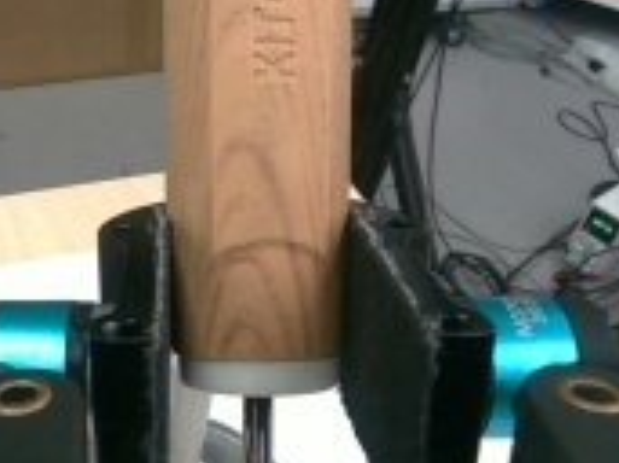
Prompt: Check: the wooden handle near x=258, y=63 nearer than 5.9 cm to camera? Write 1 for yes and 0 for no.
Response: 0

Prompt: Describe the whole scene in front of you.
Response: A wooden handle with a grey collar and a thin metal shaft sits upright between the two black jaws of your gripper, which has bright teal parts on both sides. Behind it are a pale surface and a grey floor. Tangled dark cables and a small device with a green display are on the right.

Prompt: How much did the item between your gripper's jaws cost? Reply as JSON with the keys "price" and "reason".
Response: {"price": null, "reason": "A photo can't show what the item cost, and no price is visible on it."}

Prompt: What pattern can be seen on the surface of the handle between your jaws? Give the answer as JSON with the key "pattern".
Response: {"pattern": "wood grain with darker curved, arch-like lines"}

